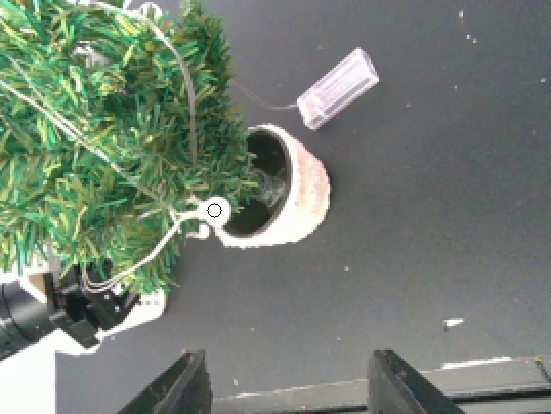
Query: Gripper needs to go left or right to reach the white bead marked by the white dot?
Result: left
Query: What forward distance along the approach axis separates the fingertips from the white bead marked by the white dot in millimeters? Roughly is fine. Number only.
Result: 124
